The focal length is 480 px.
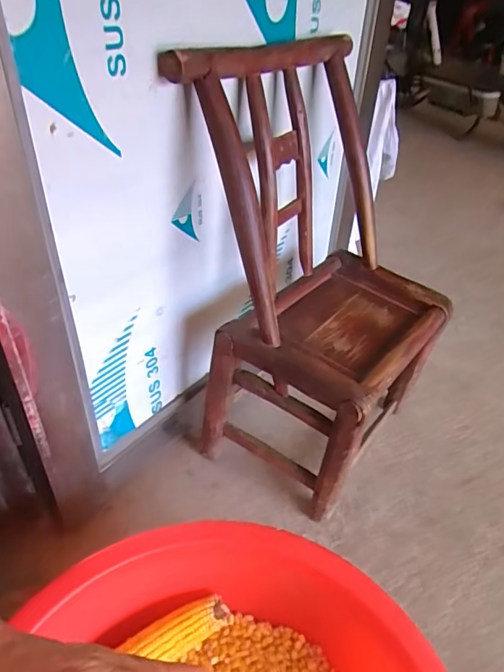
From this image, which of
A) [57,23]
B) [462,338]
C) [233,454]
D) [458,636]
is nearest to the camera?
[57,23]

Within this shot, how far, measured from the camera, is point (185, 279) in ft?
2.431

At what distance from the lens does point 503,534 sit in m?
0.788

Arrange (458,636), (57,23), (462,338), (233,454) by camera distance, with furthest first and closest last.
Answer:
(462,338) → (233,454) → (458,636) → (57,23)

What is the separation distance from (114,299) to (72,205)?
0.451 feet

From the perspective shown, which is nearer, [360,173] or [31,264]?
[31,264]

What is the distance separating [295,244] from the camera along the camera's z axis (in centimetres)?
95.6

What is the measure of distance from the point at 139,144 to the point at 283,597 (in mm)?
592

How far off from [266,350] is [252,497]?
30.8cm

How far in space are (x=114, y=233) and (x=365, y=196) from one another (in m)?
0.446

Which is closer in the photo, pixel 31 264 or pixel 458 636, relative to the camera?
pixel 31 264

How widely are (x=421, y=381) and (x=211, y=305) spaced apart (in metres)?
0.537

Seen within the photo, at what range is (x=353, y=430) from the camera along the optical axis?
2.066 ft

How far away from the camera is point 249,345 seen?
0.678 meters

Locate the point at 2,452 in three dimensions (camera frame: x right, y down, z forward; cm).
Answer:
(-34.2, 16.1, 65.9)

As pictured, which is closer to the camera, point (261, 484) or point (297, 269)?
point (261, 484)

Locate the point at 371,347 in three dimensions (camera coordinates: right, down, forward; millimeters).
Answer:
(184, 19, 727)

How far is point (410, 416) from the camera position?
0.992 m

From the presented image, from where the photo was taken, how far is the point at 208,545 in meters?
0.609

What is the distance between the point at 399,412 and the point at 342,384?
1.370 feet

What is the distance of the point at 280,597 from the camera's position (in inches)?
24.49

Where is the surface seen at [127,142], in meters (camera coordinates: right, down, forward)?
(-0.140, -0.217, 0.541)

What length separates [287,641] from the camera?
24.83 inches
